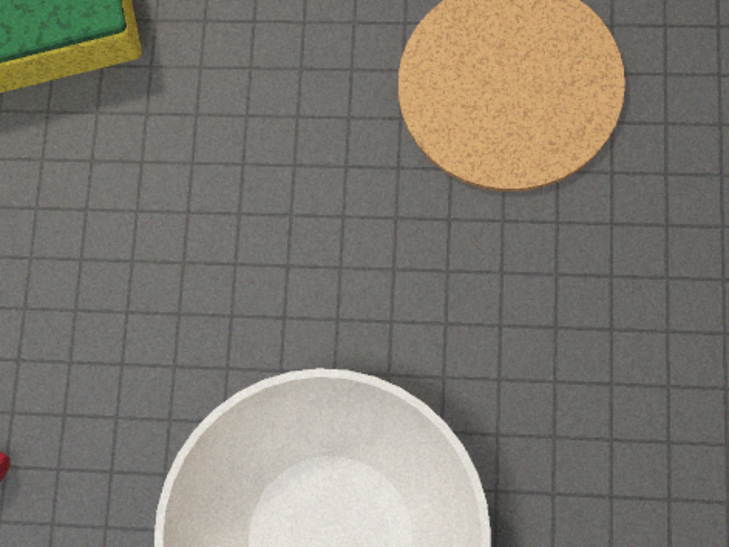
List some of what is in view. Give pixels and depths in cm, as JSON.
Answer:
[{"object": "coaster", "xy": [510, 85], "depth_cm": 48.9}, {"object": "bowl", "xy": [322, 526], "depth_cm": 45.0}, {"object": "sponge", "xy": [8, 6], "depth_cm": 48.2}]

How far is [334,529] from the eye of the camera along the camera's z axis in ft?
1.47

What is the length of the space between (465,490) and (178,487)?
0.335ft

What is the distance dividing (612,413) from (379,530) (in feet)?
0.33

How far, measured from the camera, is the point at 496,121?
486 mm

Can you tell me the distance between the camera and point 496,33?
495 mm

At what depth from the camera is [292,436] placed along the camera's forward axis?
45.1 centimetres

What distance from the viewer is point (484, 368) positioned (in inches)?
18.30

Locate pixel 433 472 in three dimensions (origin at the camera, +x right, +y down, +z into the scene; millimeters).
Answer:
(25, 73, 438)

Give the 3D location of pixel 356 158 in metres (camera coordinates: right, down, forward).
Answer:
(-0.004, -0.047, 0.490)

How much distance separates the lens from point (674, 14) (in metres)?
0.50

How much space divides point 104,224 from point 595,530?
0.23 meters

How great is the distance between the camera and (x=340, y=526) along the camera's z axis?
44.9cm

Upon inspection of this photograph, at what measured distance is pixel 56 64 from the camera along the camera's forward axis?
493mm
